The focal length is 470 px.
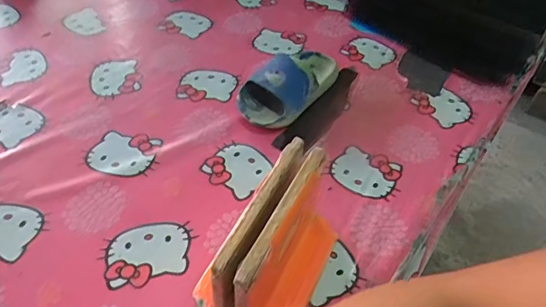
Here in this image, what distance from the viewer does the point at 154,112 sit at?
633mm

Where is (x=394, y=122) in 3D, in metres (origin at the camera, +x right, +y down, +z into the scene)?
(0.163, -0.042, 0.632)

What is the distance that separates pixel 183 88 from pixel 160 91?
0.032 meters

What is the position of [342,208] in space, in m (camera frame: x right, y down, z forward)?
(0.077, 0.061, 0.524)

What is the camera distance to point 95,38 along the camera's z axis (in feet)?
2.456

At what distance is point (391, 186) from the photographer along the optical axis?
55.6cm

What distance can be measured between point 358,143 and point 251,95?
0.155 meters

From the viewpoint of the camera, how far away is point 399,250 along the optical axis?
48.6 centimetres

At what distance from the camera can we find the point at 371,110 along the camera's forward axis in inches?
25.82

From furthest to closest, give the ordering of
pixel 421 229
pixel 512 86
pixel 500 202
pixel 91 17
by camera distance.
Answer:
pixel 500 202
pixel 91 17
pixel 512 86
pixel 421 229

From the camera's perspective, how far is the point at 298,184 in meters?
0.404

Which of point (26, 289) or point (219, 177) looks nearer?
point (26, 289)

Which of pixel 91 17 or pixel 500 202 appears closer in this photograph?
pixel 91 17

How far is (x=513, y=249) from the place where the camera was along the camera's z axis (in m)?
1.651

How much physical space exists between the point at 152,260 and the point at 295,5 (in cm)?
55.5

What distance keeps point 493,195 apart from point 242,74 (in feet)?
4.430

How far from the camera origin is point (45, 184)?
53.3 cm

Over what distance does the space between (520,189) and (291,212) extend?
1.642 meters

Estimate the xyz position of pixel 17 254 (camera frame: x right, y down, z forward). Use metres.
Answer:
(-0.256, 0.102, 0.471)

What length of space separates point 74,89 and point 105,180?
183 millimetres

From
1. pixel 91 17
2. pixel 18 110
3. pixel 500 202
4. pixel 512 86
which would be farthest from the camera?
pixel 500 202

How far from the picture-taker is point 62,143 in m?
0.581

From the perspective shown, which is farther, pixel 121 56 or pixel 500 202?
pixel 500 202
